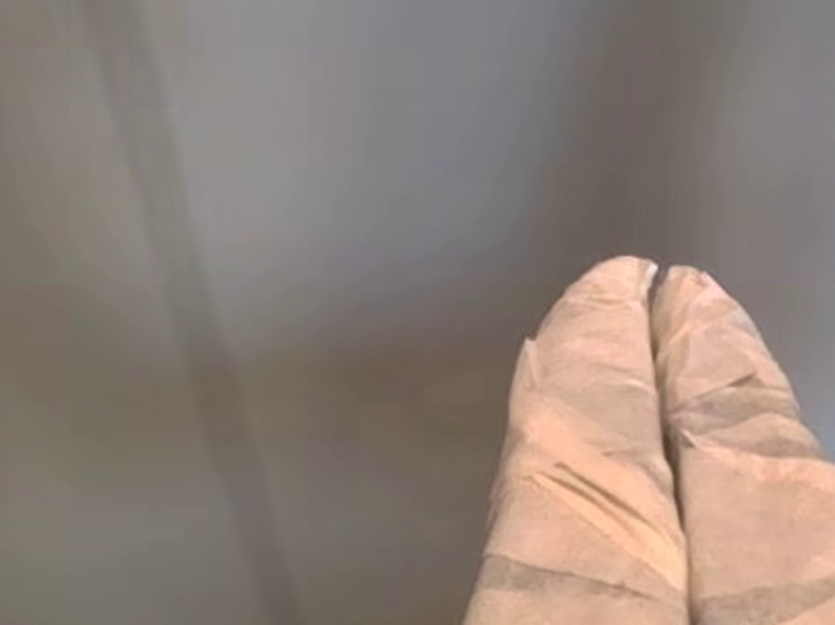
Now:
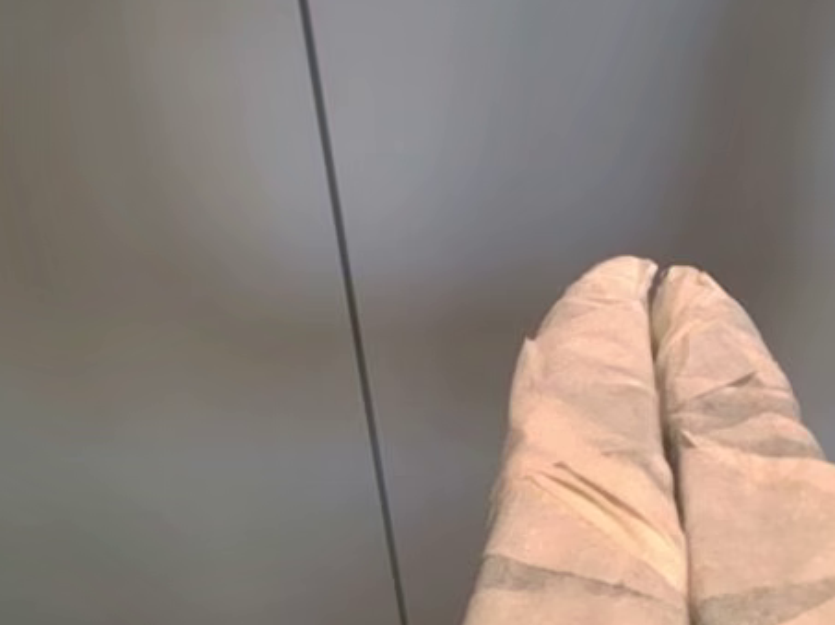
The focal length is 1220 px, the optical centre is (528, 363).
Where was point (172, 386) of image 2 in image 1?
[30, 463]
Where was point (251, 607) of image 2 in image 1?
out of view
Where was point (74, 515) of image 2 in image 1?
out of view
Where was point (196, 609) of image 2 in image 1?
out of view
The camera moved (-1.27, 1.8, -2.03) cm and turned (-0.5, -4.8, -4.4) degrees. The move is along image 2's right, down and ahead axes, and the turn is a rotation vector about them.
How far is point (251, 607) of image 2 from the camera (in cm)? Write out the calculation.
Match in image 1: out of view, so can't triangulate
Depth ≈ 91.7 cm
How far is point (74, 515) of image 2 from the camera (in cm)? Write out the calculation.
Match in image 1: out of view, so can't triangulate
Depth ≈ 81.5 cm
